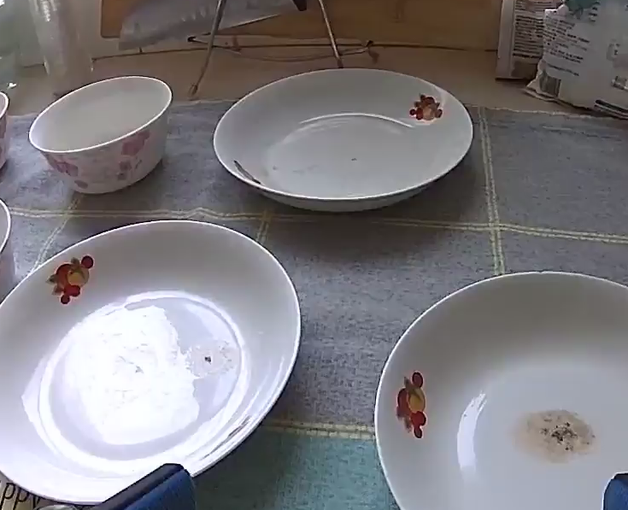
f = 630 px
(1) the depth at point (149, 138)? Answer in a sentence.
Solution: The range from the camera to point (149, 138) is 43.1 cm.
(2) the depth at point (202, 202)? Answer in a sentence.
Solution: The range from the camera to point (202, 202) is 43.3 cm.
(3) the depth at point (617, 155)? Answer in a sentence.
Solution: The range from the camera to point (617, 155) is 44.8 cm.
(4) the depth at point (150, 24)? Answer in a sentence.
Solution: The range from the camera to point (150, 24) is 54.2 cm.
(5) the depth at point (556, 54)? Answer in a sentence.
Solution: The range from the camera to point (556, 54) is 48.8 cm.
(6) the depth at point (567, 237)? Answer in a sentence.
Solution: The range from the camera to point (567, 237) is 37.9 cm.
